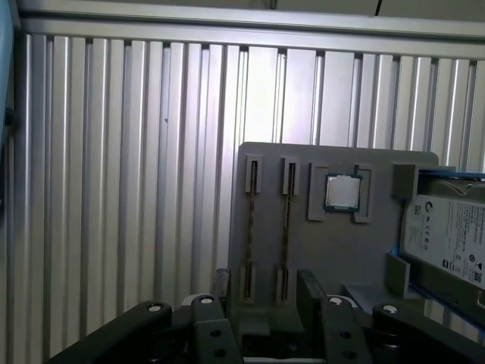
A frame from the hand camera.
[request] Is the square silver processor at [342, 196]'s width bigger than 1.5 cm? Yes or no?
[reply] yes
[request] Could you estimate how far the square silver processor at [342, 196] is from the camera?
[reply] 29.3 cm
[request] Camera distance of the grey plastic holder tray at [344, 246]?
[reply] 30.8 cm
